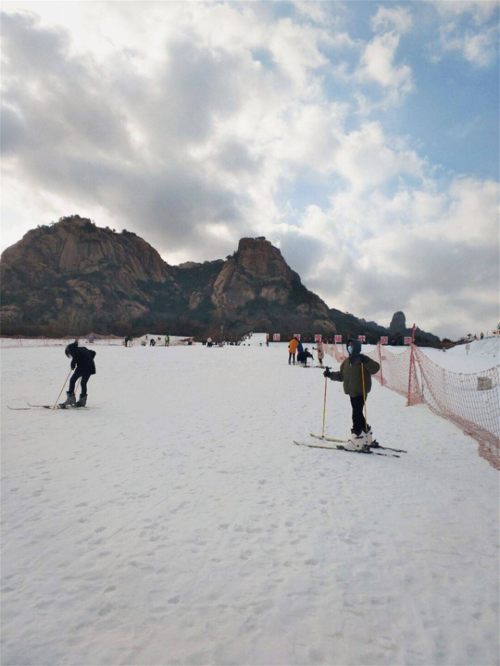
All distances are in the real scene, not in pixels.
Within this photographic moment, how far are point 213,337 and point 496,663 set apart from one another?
251ft

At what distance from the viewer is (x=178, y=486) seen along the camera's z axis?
474 centimetres

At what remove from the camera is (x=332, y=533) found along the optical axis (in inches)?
144

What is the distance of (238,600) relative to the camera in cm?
271

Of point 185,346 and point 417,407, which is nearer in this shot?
point 417,407

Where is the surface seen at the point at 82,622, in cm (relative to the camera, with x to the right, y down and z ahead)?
(-117, 203, 243)

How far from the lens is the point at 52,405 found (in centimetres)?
1001

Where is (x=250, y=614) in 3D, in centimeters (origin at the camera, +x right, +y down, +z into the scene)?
(0, 207, 255)

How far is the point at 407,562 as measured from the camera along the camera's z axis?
3.21m

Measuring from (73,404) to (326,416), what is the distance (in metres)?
7.19

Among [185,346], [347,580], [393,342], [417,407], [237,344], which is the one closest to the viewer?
[347,580]

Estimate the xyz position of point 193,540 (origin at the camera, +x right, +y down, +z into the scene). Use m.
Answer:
(-0.56, 2.06, 3.45)

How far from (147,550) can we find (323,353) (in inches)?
855

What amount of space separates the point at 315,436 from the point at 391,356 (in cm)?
2516

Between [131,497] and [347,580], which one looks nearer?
[347,580]

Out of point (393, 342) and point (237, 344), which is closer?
point (237, 344)

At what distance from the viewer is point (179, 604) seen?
263cm

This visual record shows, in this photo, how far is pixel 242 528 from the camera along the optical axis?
3.71 m

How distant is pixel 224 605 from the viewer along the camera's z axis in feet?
8.64

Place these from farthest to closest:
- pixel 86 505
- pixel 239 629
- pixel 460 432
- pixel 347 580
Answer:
pixel 460 432 > pixel 86 505 > pixel 347 580 > pixel 239 629

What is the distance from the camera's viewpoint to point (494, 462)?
20.6 ft

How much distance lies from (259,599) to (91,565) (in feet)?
4.91

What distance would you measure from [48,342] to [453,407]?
1914 inches
